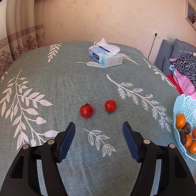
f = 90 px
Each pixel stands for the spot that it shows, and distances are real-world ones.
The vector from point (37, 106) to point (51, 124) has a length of seven centimetres.
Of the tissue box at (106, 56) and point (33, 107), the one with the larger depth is the tissue box at (106, 56).
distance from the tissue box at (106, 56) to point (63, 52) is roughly twenty-one centimetres
